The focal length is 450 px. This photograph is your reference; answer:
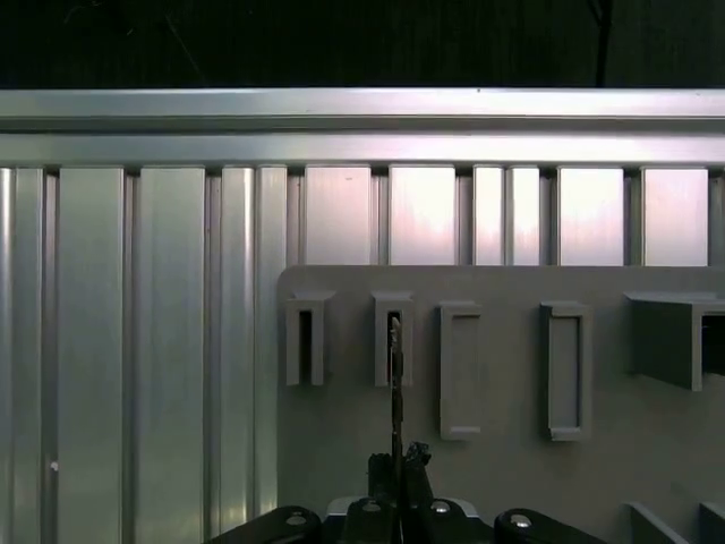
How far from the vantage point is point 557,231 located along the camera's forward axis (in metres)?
0.211

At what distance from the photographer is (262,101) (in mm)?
210

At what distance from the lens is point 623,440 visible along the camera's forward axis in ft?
0.665

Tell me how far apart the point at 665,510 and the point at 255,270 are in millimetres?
218

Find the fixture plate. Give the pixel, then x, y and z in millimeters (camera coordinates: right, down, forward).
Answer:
[510, 455], at (68, 81, 203)

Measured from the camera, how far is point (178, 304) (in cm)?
21.1

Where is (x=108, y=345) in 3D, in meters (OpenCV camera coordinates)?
(-0.119, 0.032, 0.211)

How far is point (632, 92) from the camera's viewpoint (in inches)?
8.21

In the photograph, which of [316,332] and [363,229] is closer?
[316,332]

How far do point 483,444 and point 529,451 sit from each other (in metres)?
0.021

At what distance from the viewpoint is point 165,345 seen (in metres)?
0.211

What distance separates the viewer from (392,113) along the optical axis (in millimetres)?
209

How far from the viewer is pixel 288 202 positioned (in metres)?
0.214

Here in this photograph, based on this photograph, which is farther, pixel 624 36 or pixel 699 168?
pixel 624 36

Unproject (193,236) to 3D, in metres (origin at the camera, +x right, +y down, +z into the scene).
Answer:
(-0.079, -0.020, 0.211)

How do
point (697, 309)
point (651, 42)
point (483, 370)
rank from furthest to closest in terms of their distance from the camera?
point (651, 42)
point (483, 370)
point (697, 309)

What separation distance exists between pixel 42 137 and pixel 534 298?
0.242m

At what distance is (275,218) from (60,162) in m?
0.106
